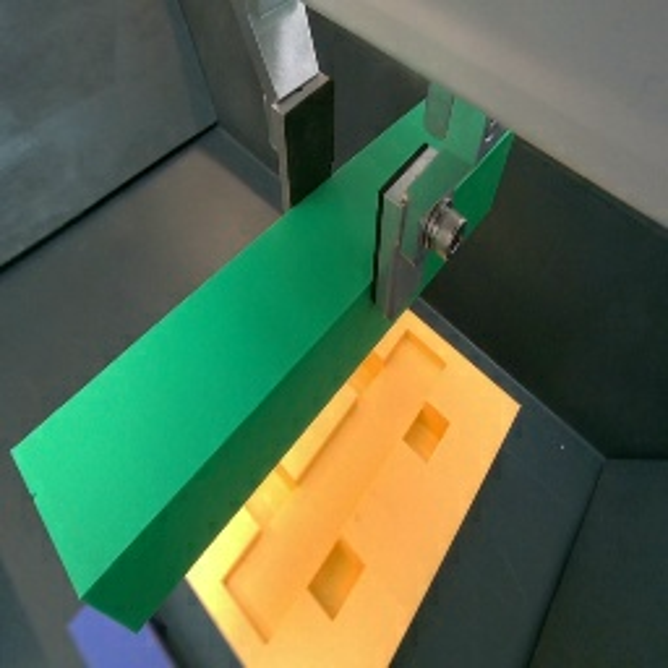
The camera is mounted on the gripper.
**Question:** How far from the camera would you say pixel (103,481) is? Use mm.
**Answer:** 96 mm

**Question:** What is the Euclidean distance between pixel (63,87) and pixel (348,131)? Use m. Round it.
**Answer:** 0.32 m

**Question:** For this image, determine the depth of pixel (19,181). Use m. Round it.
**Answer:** 0.43 m

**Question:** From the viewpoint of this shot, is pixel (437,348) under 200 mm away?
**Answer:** No

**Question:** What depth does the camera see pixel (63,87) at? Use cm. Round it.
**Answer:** 45 cm

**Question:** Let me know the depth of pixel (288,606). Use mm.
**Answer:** 253 mm

